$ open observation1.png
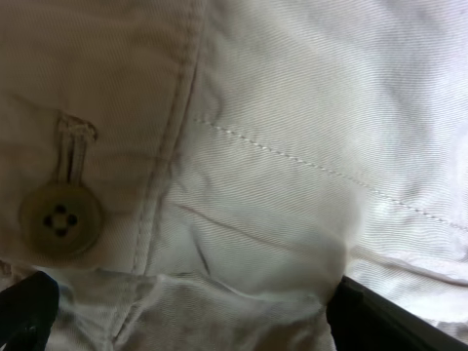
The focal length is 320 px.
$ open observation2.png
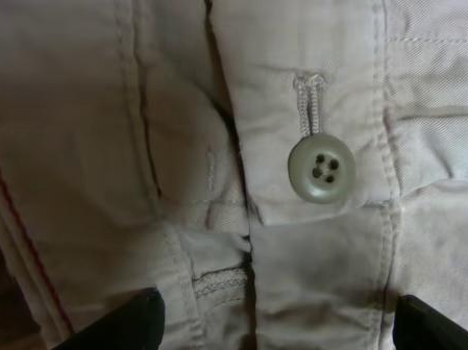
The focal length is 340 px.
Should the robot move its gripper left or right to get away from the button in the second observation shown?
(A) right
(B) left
B
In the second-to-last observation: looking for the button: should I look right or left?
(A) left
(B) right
A
